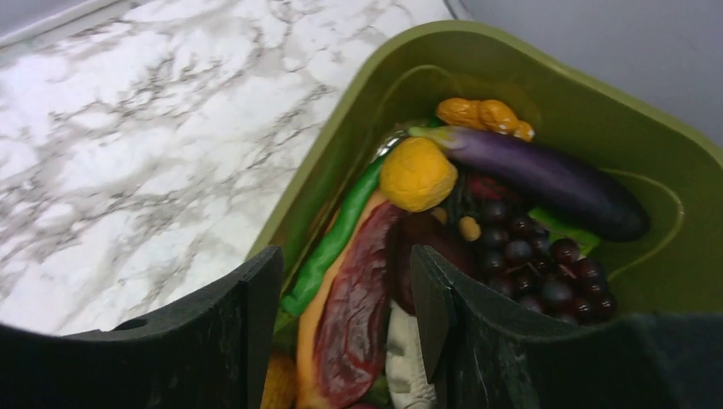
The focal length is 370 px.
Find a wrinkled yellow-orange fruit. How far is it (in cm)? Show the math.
Position in the image: (418, 178)
Edge pixels: (391, 151), (441, 201)
Size in pixels = √((441 − 391)² + (201 − 151)²) = 71 px
Actual size ≈ 5.7 cm
Depth = focal length × actual size ÷ size in pixels = 370 × 5.7 ÷ 71 = 29.7 cm
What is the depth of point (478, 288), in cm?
9.7
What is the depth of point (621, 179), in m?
0.30
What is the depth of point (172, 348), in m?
0.06
